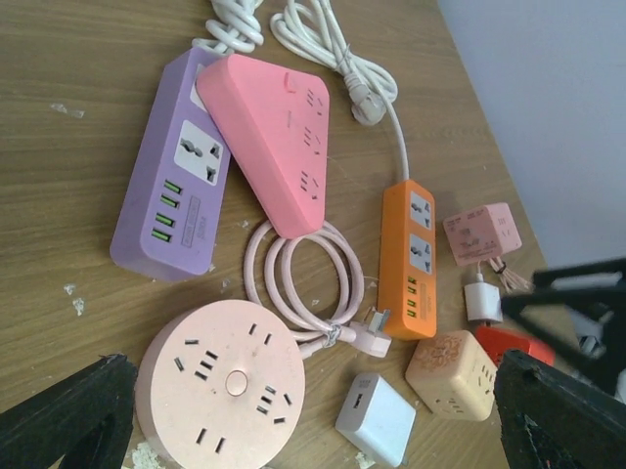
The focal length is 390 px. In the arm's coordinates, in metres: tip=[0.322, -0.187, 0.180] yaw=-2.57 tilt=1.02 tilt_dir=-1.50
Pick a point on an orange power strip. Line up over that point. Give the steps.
Orange power strip: at (407, 285)
Going straight down, the gripper lands at: (148, 389)
Error right in the picture ≈ 0.211 m
Error up in the picture ≈ 0.090 m
Picture right, in the arm's axes = (cos(yaw), sin(yaw)) = (cos(-2.57), sin(-2.57)) = (-0.841, -0.541)
Picture up, in the arm's axes = (-sin(yaw), cos(yaw)) = (0.541, -0.841)
Move = error right × picture right + error up × picture up = 0.211 × (-0.841, -0.541) + 0.090 × (0.541, -0.841) = (-0.129, -0.190) m
Target = tip + move = (0.322, -0.187) + (-0.129, -0.190) = (0.193, -0.377) m
Distance to move = √((-0.129)² + (-0.190)²) = 0.230 m
Already lined up (within 0.02 m)? 0.230 ≥ 0.02, so no
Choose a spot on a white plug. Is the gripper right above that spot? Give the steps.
White plug: at (377, 419)
Going straight down, the gripper lands at: (148, 389)
Error right in the picture ≈ 0.168 m
Error up in the picture ≈ -0.019 m
Picture right, in the arm's axes = (cos(yaw), sin(yaw)) = (cos(-2.57), sin(-2.57)) = (-0.841, -0.541)
Picture up, in the arm's axes = (-sin(yaw), cos(yaw)) = (0.541, -0.841)
Move = error right × picture right + error up × picture up = 0.168 × (-0.841, -0.541) + (-0.019) × (0.541, -0.841) = (-0.152, -0.075) m
Target = tip + move = (0.322, -0.187) + (-0.152, -0.075) = (0.170, -0.262) m
Distance to move = √((-0.152)² + (-0.075)²) = 0.169 m
Lined up (within 0.02 m)? 0.169 ≥ 0.02, so no
